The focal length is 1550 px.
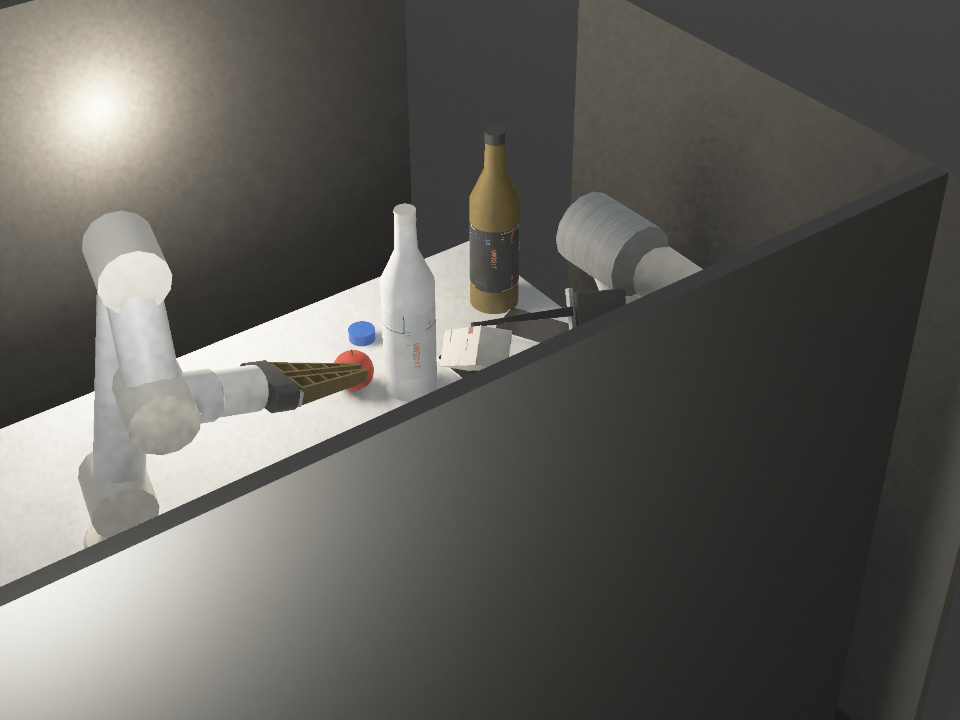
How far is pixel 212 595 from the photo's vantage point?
1318 mm

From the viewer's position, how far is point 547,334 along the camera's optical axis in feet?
7.710

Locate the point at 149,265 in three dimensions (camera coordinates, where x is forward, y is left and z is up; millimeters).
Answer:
(1704, 363, 104)

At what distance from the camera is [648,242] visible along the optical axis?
1921mm

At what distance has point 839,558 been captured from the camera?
199.8cm

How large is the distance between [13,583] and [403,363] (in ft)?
3.409

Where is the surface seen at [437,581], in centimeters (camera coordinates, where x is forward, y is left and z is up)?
(150.1, 4.1, -21.4)

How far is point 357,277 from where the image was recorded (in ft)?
8.969

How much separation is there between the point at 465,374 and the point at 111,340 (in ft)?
2.119

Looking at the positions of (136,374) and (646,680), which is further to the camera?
(646,680)

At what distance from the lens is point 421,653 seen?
1.545 m

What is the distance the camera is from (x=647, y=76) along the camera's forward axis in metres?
2.393

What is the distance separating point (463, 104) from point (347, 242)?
5.492 ft

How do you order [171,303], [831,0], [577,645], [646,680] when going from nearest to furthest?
[577,645]
[646,680]
[171,303]
[831,0]

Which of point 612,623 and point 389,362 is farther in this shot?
point 389,362

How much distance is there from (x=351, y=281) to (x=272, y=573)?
4.652 feet

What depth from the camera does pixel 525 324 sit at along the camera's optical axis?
2.370m
